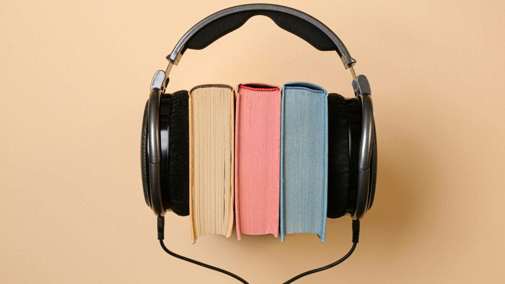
(1) What's the minimum gripper opening that fits around the headphones in inches?
Solution: 8.1 inches.
